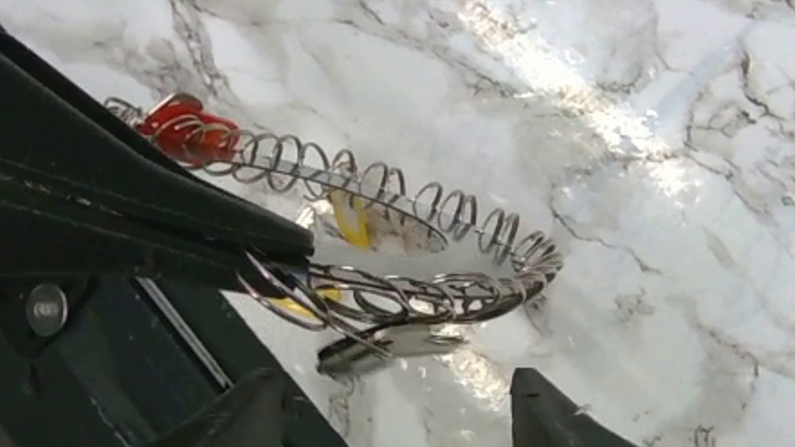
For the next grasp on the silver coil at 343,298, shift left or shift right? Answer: left
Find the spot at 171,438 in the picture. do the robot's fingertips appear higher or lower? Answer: higher
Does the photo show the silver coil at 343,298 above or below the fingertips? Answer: above
